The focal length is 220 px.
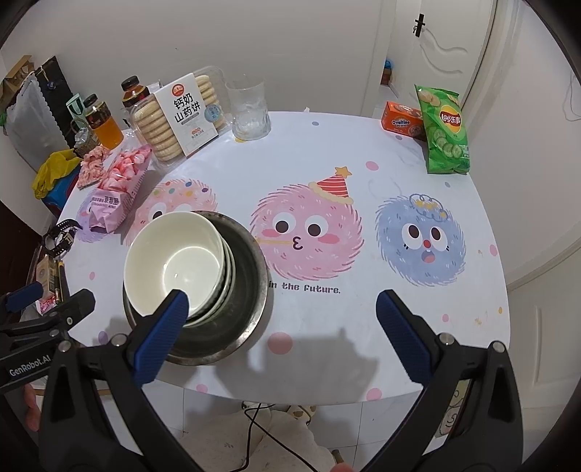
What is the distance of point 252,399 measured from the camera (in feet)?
0.676

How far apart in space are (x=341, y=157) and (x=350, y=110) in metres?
0.810

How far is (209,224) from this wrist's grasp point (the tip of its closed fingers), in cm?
11.2

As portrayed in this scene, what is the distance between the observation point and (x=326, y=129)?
0.427 metres

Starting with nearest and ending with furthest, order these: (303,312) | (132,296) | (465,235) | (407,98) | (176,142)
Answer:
(132,296) < (303,312) < (465,235) < (176,142) < (407,98)

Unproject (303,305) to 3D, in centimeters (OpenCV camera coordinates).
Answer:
(2.8, 9.6, 26.3)

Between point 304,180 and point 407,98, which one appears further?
point 407,98

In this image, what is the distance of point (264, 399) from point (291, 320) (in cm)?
10.7

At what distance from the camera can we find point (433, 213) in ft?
1.051

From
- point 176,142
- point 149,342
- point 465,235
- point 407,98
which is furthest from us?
point 407,98

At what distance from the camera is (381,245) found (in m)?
0.298

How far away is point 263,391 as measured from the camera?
0.694 feet

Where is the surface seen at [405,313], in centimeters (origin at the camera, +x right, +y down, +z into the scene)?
(5.5, 3.8, 8.2)

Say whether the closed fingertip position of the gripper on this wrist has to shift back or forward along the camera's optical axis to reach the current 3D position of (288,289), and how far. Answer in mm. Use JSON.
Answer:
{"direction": "forward", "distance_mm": 145}

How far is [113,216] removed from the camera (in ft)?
0.921

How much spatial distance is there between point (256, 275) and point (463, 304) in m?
0.315

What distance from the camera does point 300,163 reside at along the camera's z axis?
37.7cm

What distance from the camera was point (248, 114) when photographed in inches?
14.49

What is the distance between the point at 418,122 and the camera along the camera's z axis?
1.242ft

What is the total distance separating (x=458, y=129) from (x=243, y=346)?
54.5 cm

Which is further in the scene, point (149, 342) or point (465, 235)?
point (465, 235)

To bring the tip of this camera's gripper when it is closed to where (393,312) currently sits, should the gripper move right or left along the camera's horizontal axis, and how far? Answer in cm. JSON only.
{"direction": "right", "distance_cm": 5.1}

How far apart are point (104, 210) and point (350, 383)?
438mm

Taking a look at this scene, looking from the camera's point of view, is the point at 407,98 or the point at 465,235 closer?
the point at 465,235

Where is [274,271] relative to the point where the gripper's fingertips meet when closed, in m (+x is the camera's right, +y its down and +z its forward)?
(-0.010, 0.020, 0.156)

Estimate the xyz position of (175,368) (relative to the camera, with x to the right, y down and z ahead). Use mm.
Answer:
(-136, 180, 222)

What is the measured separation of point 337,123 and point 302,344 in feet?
1.406
